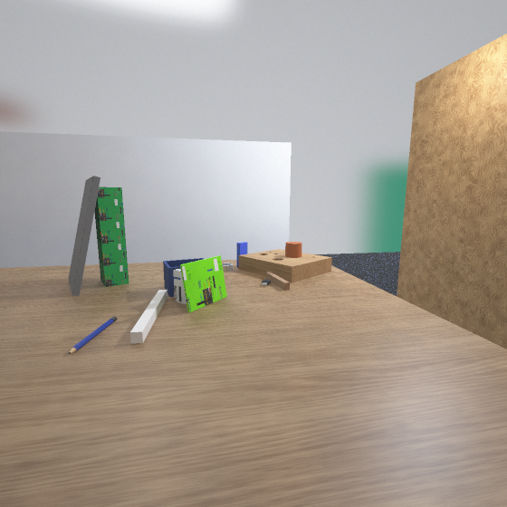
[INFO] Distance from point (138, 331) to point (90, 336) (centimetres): 7 cm
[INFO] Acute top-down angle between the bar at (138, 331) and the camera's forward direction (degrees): 7°
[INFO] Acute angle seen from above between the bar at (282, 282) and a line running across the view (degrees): 70°
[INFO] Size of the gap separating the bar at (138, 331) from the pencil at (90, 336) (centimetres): 5 cm
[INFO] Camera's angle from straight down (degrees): 80°
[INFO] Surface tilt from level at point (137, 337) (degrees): 88°
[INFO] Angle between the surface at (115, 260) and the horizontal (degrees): 90°
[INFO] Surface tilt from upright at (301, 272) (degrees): 0°
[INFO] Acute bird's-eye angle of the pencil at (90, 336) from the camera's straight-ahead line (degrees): 3°
